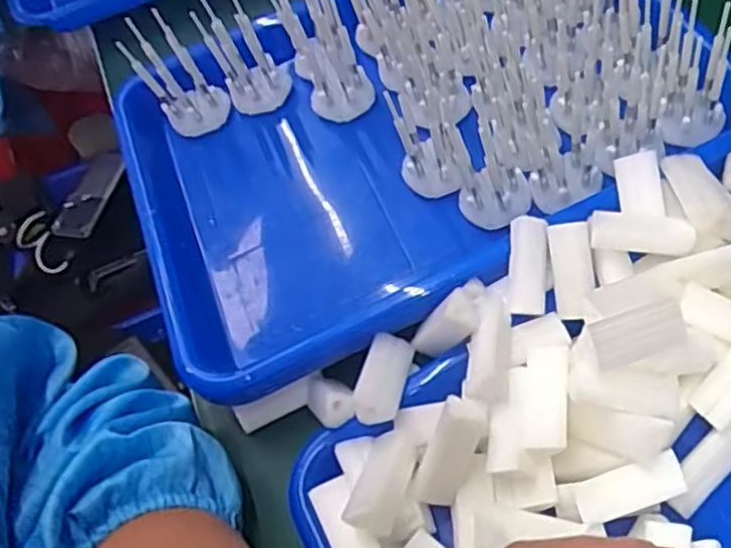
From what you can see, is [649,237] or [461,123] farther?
[461,123]

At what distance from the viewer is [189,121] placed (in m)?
0.462

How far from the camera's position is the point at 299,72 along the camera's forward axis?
468mm

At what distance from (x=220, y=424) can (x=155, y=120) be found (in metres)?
0.200

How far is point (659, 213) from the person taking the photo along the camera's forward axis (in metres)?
0.308

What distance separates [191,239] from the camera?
1.362 feet

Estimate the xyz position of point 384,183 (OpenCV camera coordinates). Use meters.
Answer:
(0.014, -0.053, 0.414)

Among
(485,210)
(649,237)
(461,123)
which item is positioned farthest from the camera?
(461,123)

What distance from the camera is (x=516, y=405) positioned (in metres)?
0.293

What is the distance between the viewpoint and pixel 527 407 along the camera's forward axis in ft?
0.950

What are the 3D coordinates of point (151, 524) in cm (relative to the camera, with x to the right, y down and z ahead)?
(-8.3, 10.1, 30.2)

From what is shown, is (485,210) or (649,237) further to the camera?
(485,210)

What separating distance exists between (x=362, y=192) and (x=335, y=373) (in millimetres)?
121

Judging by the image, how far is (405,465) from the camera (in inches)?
11.99

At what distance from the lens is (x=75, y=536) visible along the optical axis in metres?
0.291

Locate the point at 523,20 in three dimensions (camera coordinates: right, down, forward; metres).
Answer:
(0.104, -0.164, 0.441)

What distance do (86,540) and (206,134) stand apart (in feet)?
0.843

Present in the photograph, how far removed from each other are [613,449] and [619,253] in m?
0.091

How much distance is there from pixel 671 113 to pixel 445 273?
157mm

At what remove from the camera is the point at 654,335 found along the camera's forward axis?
271 millimetres

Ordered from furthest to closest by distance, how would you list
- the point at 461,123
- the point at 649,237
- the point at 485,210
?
the point at 461,123 → the point at 485,210 → the point at 649,237

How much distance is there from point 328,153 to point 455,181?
0.095 metres
